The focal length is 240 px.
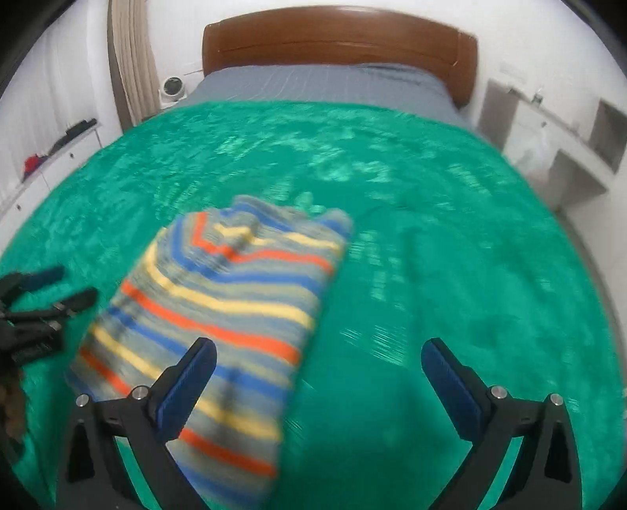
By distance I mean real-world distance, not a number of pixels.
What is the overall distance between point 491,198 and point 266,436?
0.439 meters

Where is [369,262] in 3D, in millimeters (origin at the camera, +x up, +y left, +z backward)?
(-6, -51, -220)

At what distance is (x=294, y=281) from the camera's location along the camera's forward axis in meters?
0.188

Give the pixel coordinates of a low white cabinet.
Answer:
[63,166]

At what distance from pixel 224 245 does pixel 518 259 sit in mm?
344

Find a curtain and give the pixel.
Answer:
(132, 58)

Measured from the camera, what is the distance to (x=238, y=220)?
0.752 feet

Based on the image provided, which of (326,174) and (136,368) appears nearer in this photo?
(136,368)

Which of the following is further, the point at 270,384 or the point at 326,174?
the point at 326,174

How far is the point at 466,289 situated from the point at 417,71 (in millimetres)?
1371

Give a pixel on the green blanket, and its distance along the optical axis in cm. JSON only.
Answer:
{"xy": [451, 235], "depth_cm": 25.2}

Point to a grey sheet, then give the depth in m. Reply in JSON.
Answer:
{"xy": [322, 83], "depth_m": 0.899}

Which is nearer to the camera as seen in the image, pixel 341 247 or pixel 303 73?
pixel 341 247

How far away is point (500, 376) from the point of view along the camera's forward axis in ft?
0.457

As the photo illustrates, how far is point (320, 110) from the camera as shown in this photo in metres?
0.623

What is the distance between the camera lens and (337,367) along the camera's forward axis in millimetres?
155

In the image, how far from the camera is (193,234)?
226 mm

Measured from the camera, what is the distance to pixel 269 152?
393 mm

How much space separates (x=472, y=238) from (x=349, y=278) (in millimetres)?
176

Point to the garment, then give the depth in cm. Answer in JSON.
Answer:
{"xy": [235, 298], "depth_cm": 18.2}

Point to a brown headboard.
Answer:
(337, 36)

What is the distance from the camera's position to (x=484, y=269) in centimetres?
21.8

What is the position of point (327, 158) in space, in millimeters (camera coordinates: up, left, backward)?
(159, -23, -376)
